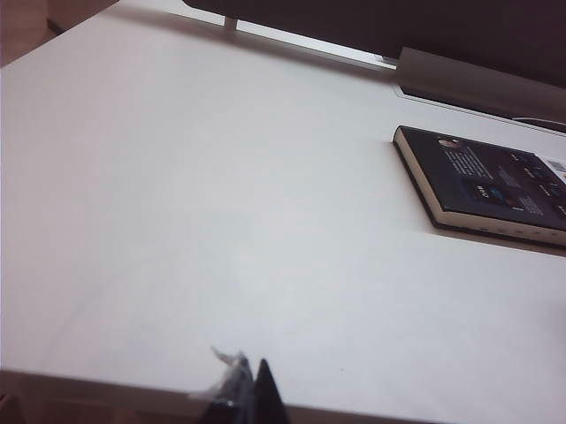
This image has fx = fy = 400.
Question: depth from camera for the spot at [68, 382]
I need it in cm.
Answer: 20

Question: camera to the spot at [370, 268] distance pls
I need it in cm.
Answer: 32

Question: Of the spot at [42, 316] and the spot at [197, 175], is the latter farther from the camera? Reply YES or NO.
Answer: YES.

